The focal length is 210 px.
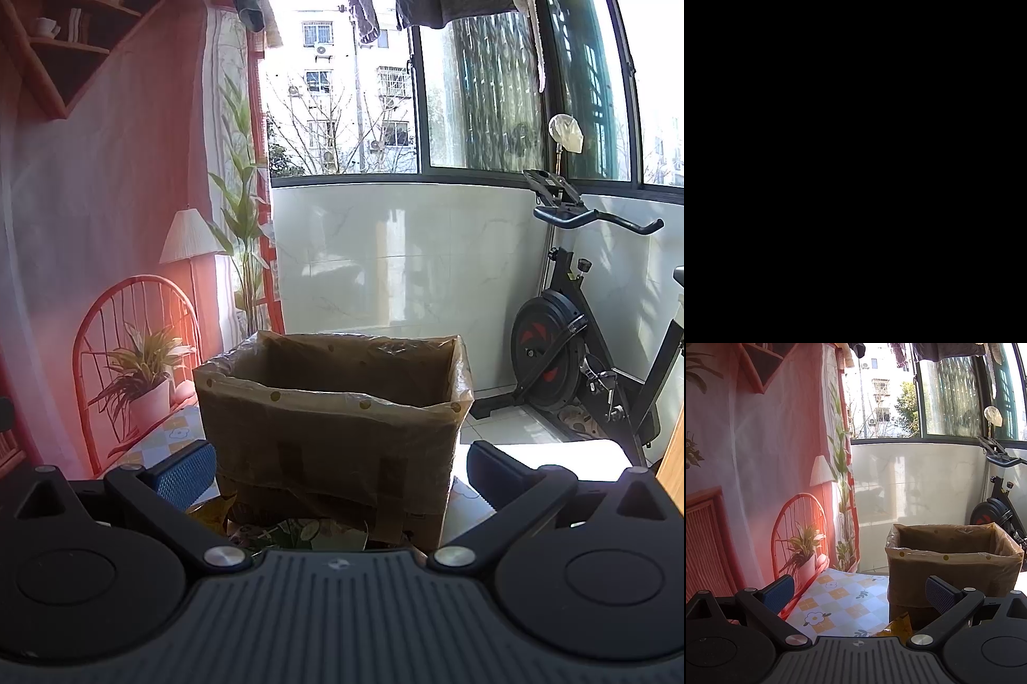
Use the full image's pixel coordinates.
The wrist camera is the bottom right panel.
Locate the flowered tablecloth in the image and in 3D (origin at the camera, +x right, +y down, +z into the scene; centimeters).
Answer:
(839, 599), at (-5.1, 26.2, 61.4)

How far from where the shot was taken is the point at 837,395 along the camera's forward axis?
3.526 ft

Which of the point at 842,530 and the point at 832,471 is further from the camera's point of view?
the point at 842,530

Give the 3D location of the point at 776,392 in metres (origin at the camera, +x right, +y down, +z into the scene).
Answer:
(-0.242, -0.371, 0.541)

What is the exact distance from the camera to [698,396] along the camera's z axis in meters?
0.287

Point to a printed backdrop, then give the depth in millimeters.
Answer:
[748, 462], 463 millimeters

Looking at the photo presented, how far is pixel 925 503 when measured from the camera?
1653mm

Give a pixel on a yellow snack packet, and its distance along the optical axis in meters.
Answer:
[898,626], 0.384 meters

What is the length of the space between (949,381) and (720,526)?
6.807 ft

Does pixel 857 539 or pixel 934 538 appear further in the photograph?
pixel 857 539

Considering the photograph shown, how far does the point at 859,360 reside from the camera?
133.8 cm

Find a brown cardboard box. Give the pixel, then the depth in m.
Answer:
[953,562], 0.369 m

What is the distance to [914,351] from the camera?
3.601 feet

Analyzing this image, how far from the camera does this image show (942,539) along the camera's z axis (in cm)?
54.6

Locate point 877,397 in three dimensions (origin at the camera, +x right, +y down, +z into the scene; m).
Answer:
(0.155, -0.908, 1.483)

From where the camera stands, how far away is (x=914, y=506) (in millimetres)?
1640

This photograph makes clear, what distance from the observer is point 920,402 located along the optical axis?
5.031ft

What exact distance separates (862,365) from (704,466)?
5.002 feet

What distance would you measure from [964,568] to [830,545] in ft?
2.319

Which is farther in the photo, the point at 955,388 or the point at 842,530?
the point at 955,388

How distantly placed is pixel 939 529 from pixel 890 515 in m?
1.066
